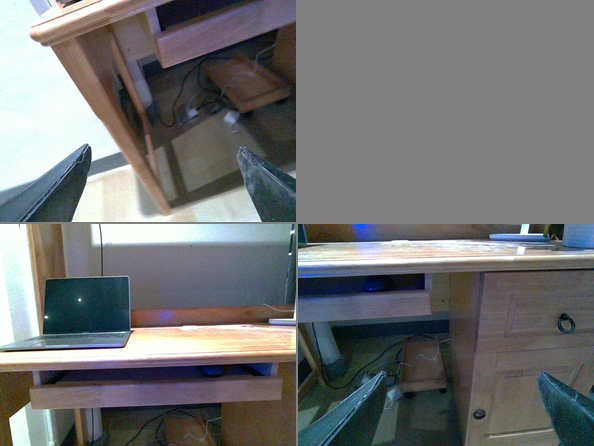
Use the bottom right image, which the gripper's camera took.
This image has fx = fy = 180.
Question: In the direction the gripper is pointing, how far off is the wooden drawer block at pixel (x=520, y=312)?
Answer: 308 millimeters

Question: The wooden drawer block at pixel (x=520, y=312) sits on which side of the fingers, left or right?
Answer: right

